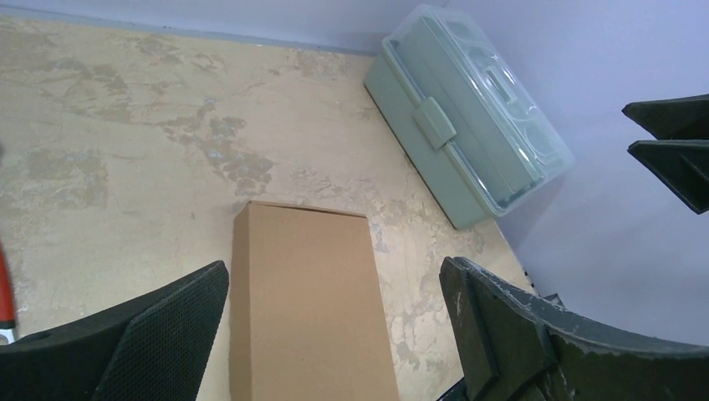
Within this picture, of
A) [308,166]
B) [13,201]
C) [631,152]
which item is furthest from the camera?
[308,166]

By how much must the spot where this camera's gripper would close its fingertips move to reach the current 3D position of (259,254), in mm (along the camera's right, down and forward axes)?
(-113, 37, 283)

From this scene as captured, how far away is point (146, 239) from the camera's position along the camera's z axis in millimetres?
430

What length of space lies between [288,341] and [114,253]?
0.222 meters

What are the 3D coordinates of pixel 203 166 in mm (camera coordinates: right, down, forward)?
(-225, -53, 514)

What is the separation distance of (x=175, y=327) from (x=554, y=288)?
2.929 feet

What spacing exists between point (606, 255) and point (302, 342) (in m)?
0.654

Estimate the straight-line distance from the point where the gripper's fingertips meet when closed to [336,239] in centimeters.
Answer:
35.3

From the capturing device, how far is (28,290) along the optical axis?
35.2 cm

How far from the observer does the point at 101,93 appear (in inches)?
19.08

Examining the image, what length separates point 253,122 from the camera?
23.58 inches

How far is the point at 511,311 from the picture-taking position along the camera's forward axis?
0.308 ft

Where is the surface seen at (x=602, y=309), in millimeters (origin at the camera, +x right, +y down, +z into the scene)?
(514, 224, 753)

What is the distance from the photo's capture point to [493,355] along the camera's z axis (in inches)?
4.21

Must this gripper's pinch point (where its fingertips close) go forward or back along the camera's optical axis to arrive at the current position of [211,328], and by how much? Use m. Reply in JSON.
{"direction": "back", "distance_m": 0.018}

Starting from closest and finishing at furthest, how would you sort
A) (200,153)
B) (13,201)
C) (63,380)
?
(63,380) → (13,201) → (200,153)

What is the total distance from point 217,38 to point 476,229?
64.2cm

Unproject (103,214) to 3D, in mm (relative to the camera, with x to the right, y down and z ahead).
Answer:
(-302, 12, 418)

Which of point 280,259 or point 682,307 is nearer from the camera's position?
point 280,259

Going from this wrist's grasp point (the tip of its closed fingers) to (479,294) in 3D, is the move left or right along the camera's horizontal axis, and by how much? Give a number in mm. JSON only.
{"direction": "right", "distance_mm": 47}

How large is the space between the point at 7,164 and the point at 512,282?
0.835 meters

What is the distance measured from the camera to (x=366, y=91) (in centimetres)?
80.9

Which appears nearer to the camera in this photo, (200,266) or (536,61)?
(200,266)

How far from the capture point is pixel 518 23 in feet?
2.513

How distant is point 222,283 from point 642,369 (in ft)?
0.426

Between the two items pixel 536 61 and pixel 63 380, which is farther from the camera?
pixel 536 61

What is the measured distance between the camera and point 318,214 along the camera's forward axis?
19.80 inches
